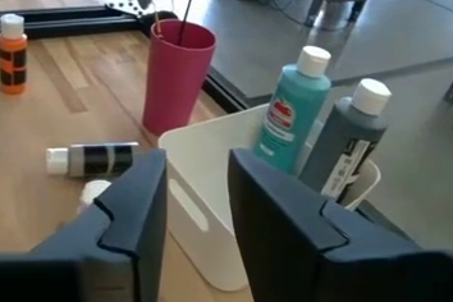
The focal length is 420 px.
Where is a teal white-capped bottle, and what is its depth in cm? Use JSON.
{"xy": [303, 85], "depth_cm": 40.5}
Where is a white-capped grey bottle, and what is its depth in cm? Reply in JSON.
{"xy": [355, 127], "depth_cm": 36.5}
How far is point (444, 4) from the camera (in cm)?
424.6
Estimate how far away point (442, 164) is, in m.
2.063
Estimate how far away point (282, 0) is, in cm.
358.9
